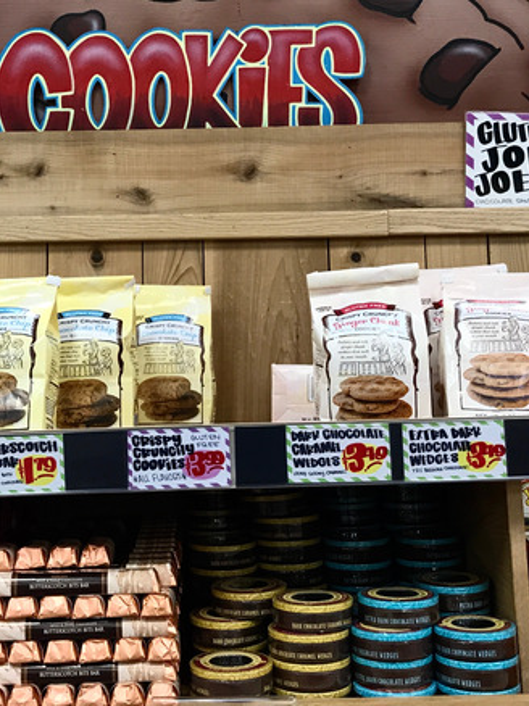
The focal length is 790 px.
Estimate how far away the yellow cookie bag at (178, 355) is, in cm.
151.5
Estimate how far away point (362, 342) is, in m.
1.371
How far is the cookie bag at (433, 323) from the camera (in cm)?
144.5
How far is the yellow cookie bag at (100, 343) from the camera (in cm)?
143.2
